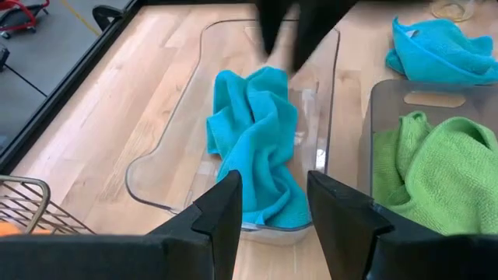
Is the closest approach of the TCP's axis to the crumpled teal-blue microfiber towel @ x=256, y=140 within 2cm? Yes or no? No.
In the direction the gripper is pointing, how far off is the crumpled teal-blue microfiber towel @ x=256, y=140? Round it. 0.16m.
